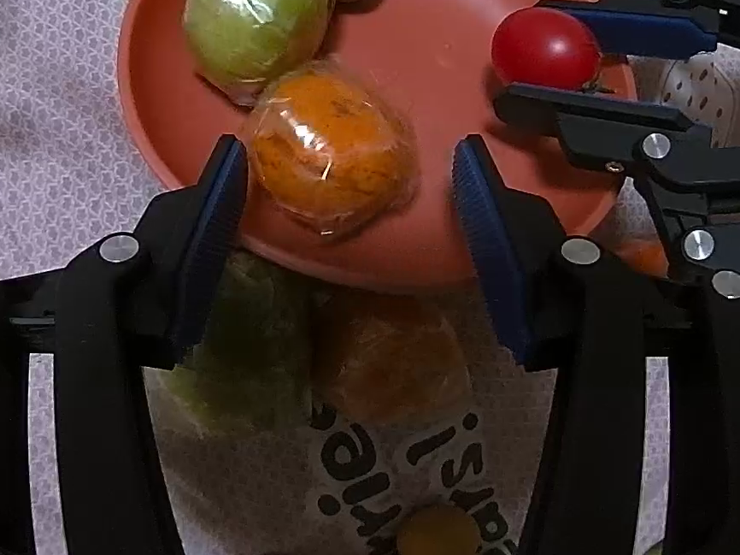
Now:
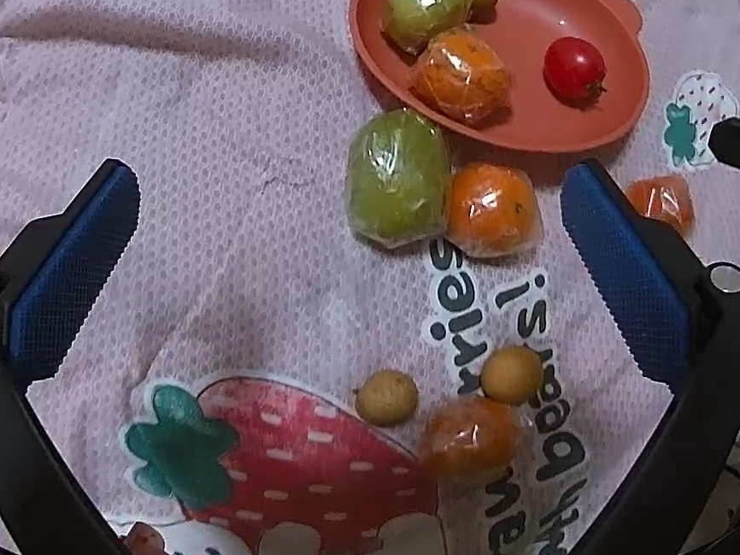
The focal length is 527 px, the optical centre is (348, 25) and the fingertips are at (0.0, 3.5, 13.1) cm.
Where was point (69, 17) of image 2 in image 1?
out of view
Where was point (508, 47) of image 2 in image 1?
[403, 54]
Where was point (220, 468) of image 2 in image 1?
out of view
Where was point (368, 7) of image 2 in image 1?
[159, 26]
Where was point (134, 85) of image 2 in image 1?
out of view
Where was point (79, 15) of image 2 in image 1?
out of view
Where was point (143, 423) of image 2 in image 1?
out of view
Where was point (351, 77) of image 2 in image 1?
[136, 161]
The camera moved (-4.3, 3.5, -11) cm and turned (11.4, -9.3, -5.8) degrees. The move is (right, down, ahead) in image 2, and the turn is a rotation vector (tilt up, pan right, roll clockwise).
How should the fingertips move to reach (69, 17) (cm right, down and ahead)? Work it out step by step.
Same point in image 1: out of view, so can't triangulate
Depth ≈ 22.6 cm
Right of the camera ≈ -13.3 cm
Down from the camera ≈ -0.4 cm
Offset = (right, down, depth) - fingertips = (-13.3, -0.4, 22.6) - (0.0, 3.5, 13.1) = (-13.3, -3.9, 9.5) cm
Between the fingers? no
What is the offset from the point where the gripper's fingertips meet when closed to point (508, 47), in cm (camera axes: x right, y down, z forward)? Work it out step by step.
Same point in image 1: (403, 54)
Lens distortion: small
With the camera's turn undone = (403, 54) rotated by (-11.4, 9.3, 5.8) degrees = (486, 175)
Disparity in y = 175 - 47 = 128 px
Pixels from centre = 175 - 25 = 150 px
Depth = (focal length × move down - pixels from centre × move ahead) / disparity = (527 × 3.5 - 150 × (-11)) / 128 = (1844.5 - (-1650)) / 128 = 3494.5 / 128 = 27.3 cm
Right of the camera ≈ 8.6 cm
Down from the camera ≈ 1.2 cm
Offset = (right, down, depth) - fingertips = (8.6, 1.2, 27.3) - (0.0, 3.5, 13.1) = (8.6, -2.3, 14.2) cm
Between the fingers? no
